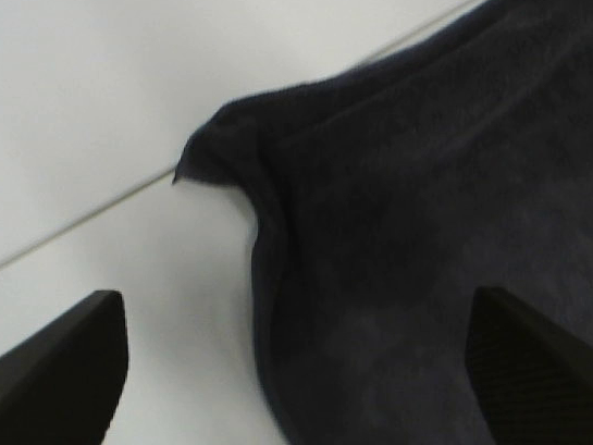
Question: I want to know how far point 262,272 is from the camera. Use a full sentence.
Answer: The estimated depth of point 262,272 from the camera is 26.3 centimeters.

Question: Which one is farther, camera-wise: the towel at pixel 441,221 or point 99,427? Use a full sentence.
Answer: Between the towel at pixel 441,221 and point 99,427, the greater distance from the camera belongs to the towel at pixel 441,221.

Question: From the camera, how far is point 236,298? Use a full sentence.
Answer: The distance from the camera to point 236,298 is 26.2 centimeters.

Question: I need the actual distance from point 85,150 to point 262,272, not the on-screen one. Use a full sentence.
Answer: Point 262,272 lies at a distance from point 85,150 of about 11.3 centimeters.

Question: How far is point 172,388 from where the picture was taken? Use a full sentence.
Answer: From the lens, point 172,388 is about 25.4 centimeters away.

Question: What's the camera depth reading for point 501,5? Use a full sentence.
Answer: The camera's distance to point 501,5 comes out to 29.2 centimeters.

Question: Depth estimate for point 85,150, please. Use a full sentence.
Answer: Looking through the camera, point 85,150 is about 27.8 centimeters away.

